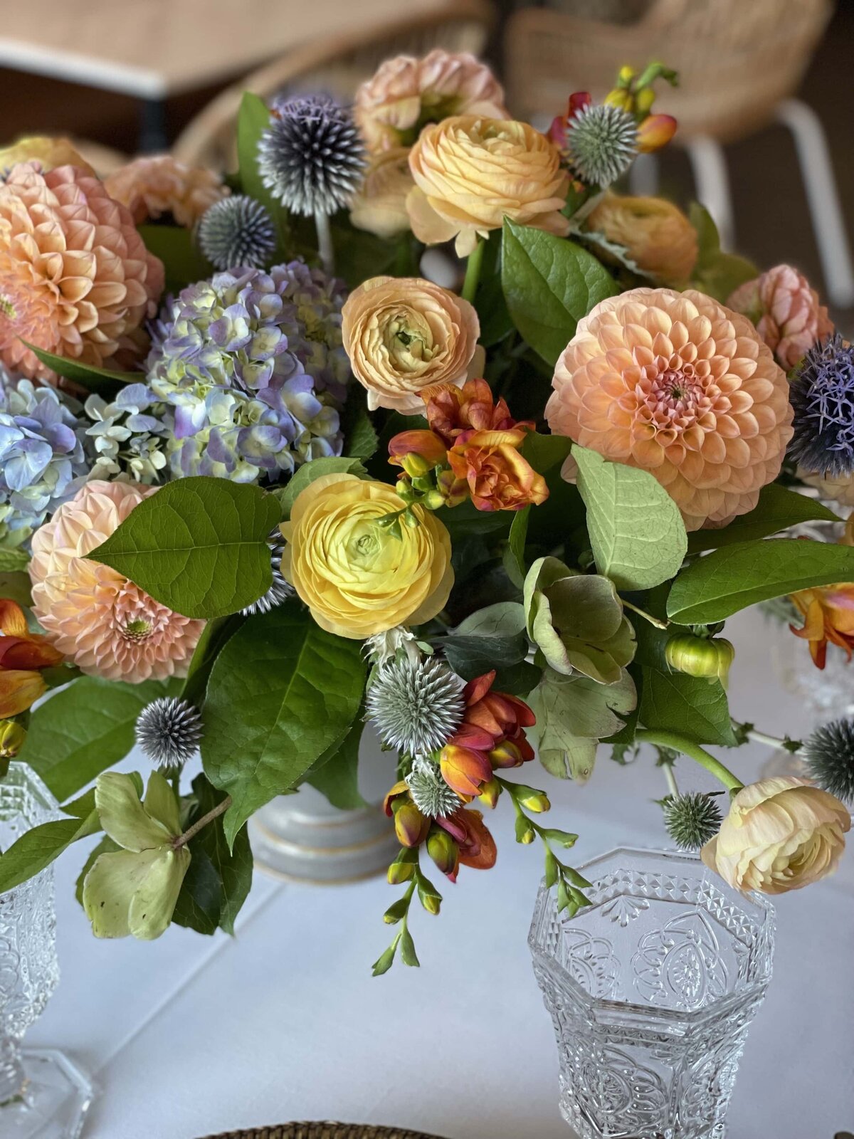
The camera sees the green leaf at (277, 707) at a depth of 28.1 in.
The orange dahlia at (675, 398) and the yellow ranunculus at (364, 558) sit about 5.7 in from each other.
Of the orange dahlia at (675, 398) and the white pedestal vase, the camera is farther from the white pedestal vase.
